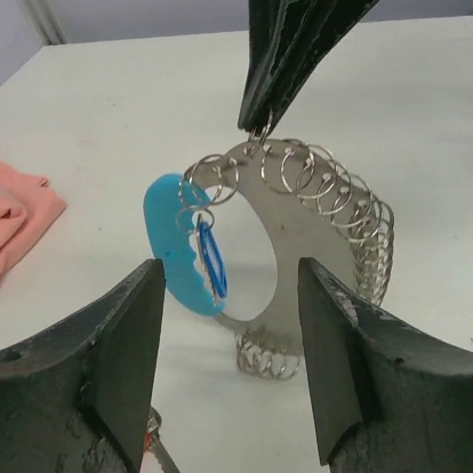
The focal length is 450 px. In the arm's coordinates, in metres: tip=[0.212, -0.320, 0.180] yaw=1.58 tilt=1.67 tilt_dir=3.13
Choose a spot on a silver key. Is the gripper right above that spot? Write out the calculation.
Silver key: pixel (157, 449)
Spot straight below the gripper: (297, 436)
Error right in the picture ≈ -0.086 m
Error up in the picture ≈ -0.001 m
Picture right, in the arm's axes = (cos(yaw), sin(yaw)) = (cos(1.58), sin(1.58)) = (-0.009, 1.000)
Picture up, in the arm's axes = (-sin(yaw), cos(yaw)) = (-1.000, -0.009)
Move = error right * picture right + error up * picture up = -0.086 * (-0.009, 1.000) + (-0.001) * (-1.000, -0.009) = (0.002, -0.086) m
New position = tip + move = (0.212, -0.320) + (0.002, -0.086) = (0.214, -0.406) m
Length of the move = sqrt(0.002^2 + (-0.086)^2) = 0.086 m
Lined up (within 0.02 m)? 0.086 >= 0.02, so no
